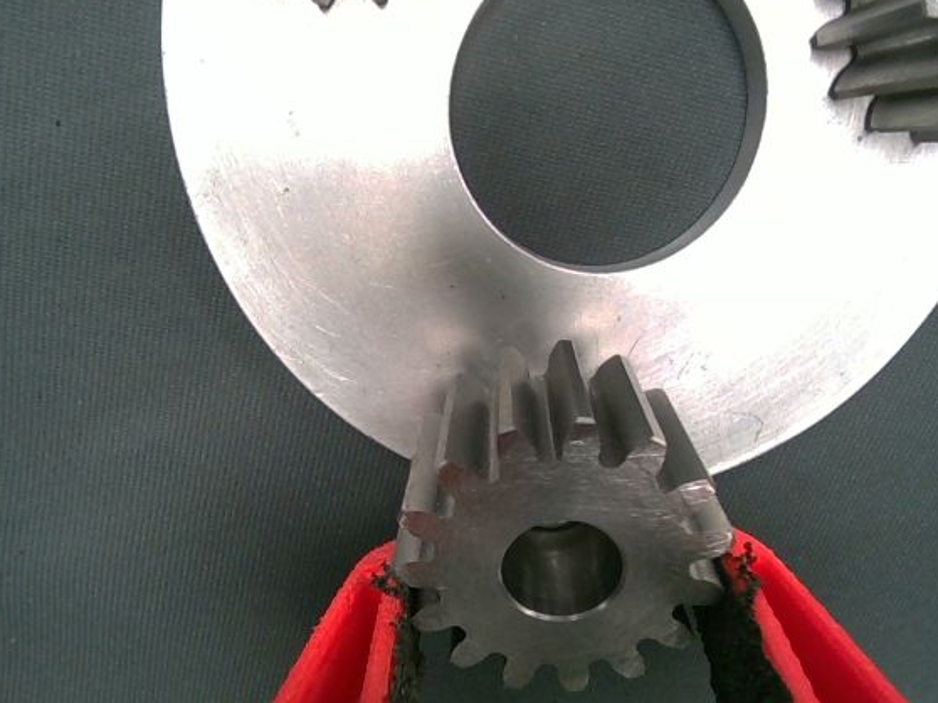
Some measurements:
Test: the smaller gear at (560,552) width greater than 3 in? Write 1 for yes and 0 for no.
0
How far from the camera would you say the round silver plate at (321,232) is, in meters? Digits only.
0.104
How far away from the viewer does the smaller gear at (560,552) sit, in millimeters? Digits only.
87
